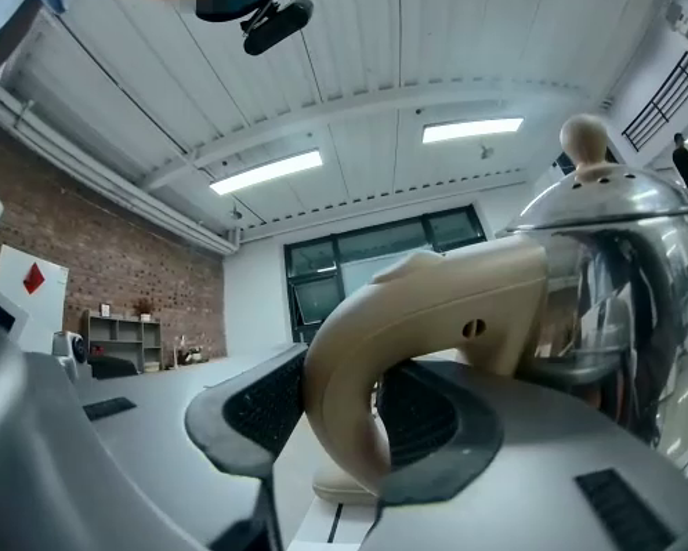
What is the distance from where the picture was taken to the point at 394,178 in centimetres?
284.7

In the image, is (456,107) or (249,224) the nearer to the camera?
(456,107)

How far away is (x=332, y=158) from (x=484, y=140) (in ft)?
7.001

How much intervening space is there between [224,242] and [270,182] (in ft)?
4.491

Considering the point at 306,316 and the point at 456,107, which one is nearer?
the point at 456,107

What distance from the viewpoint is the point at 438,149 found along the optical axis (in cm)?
232.6

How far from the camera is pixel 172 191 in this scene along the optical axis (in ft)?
6.926

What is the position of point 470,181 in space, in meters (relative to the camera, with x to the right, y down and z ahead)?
(2.216, -1.574, 3.067)

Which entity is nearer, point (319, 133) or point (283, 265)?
point (319, 133)

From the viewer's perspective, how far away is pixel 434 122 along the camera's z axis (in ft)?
6.071

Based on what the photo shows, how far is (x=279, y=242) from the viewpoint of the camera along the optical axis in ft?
11.885

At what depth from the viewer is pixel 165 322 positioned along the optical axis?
2.172 meters

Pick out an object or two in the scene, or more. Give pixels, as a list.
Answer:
- handle [437,300]

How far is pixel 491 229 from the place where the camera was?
298.3cm

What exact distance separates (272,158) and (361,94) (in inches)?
46.72

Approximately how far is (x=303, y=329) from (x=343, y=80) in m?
3.430

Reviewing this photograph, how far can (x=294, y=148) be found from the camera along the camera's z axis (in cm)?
198.7

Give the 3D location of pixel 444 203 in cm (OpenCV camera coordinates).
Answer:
(175.7, -121.6, 328.7)
